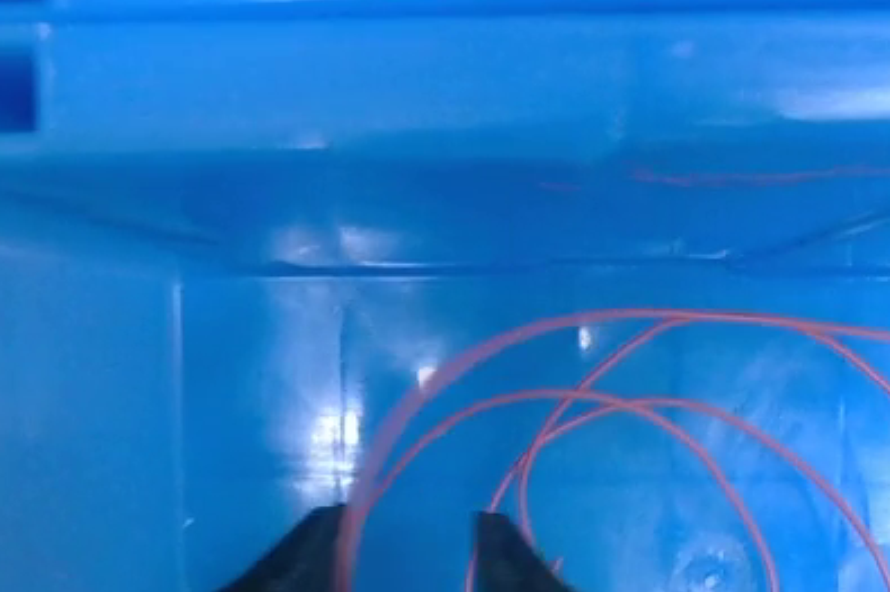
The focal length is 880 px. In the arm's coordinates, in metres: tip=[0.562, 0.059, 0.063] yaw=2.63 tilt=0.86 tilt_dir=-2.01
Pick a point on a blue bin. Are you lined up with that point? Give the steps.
Blue bin: at (629, 79)
Spot straight below the gripper: (428, 503)
Gap right in the image ≈ 0.028 m
Gap up in the image ≈ 0.046 m
Image right, in the arm's axes = (cos(yaw), sin(yaw)) = (cos(2.63), sin(2.63)) = (-0.872, 0.490)
Image up, in the arm's axes = (-sin(yaw), cos(yaw)) = (-0.490, -0.872)
Move = gap right × image right + gap up × image up = 0.028 × (-0.872, 0.490) + 0.046 × (-0.490, -0.872) = (-0.047, -0.026) m
New position = tip + move = (0.562, 0.059) + (-0.047, -0.026) = (0.515, 0.033) m
Length of the move = √((-0.047)² + (-0.026)²) = 0.054 m
Lined up (within 0.02 m)? 0.054 ≥ 0.02, so no
